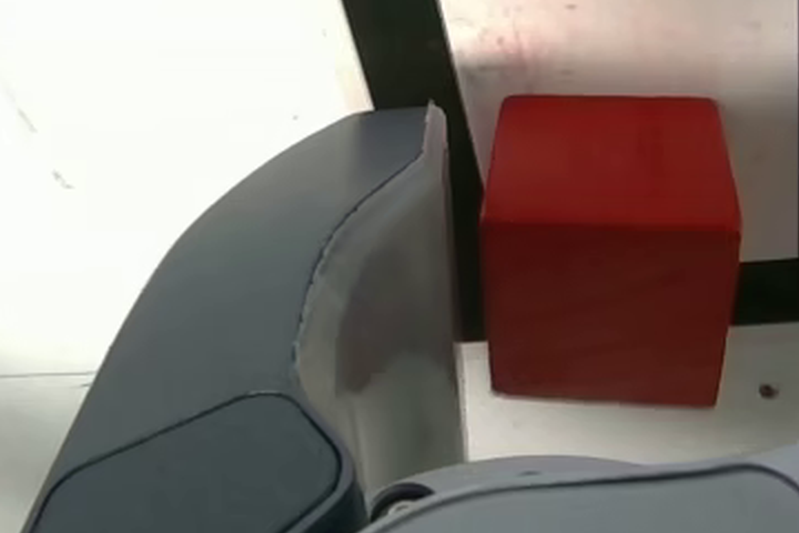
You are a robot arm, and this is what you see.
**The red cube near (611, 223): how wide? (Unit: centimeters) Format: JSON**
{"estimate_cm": 3.9}

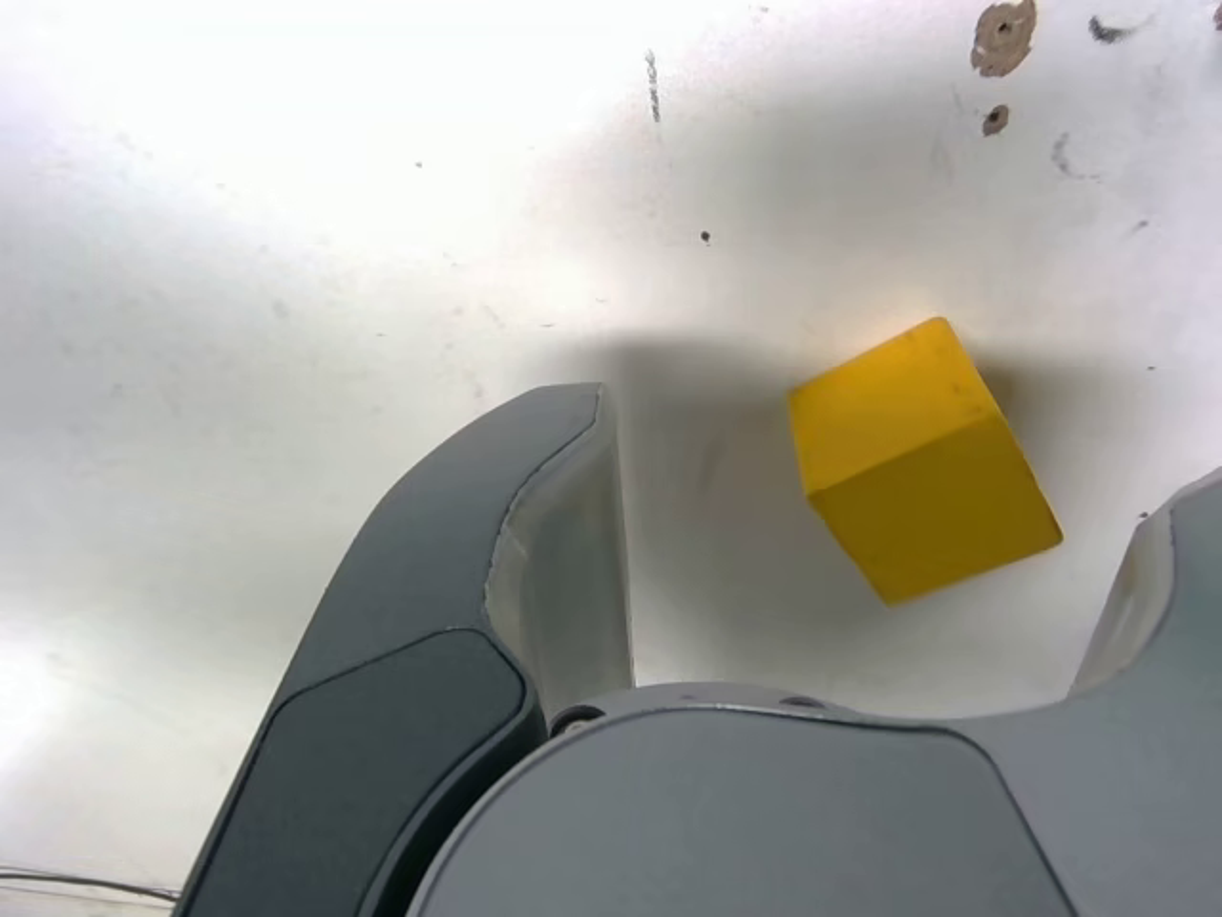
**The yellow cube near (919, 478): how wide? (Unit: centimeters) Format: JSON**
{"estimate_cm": 3.9}

